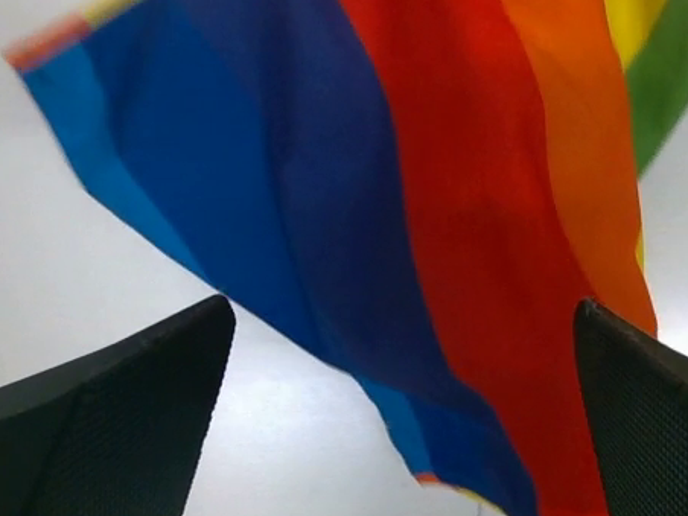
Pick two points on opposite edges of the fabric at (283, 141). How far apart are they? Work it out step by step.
Real size: about 32.7 cm
Edges: (26, 84), (640, 221)
Size in pixels = sqrt((640 - 26)^2 + (221 - 84)^2) = 629 px
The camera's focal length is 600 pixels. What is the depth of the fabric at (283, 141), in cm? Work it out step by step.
Distance = focal length * real size / size in pixels = 600 * 32.7 / 629 = 31.2 cm
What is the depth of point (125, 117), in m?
0.30
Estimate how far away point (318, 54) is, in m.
0.28
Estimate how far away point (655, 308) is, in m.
0.35
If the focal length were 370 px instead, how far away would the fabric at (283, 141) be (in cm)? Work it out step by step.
Distance = focal length * real size / size in pixels = 370 * 32.7 / 629 = 19.2 cm
